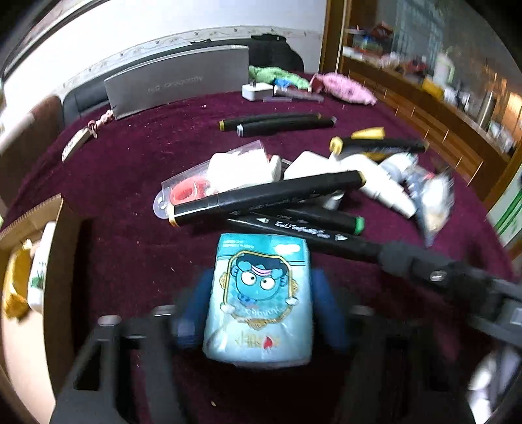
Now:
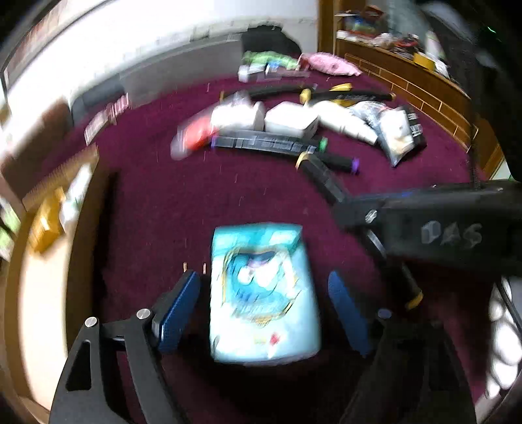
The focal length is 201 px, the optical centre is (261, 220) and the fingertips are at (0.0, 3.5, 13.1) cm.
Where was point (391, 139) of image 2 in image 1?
[430, 216]
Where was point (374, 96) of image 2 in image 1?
[409, 147]
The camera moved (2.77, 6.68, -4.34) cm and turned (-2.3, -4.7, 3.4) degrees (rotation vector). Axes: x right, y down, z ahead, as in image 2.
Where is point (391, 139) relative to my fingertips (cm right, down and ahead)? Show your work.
Match in image 1: (430, 216)
Lens distortion: too large to triangulate
Depth by eye ≈ 16.8 cm
Right of the camera ≈ 13.8 cm
Down from the camera ≈ -8.6 cm
Offset = (right, down, depth) - fingertips = (13.8, -8.6, 16.8) - (0.0, 3.5, 13.1) = (13.8, -12.1, 3.7) cm
Would closing now pinch that exact spot? no
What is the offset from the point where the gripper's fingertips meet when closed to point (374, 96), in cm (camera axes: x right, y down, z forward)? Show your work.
Match in image 1: (409, 147)
Lens distortion: too large to triangulate
Depth by eye ≈ 20.3 cm
Right of the camera ≈ 15.4 cm
Down from the camera ≈ -17.0 cm
Offset = (right, down, depth) - fingertips = (15.4, -17.0, 20.3) - (0.0, 3.5, 13.1) = (15.4, -20.5, 7.2) cm
Would closing now pinch that exact spot? no
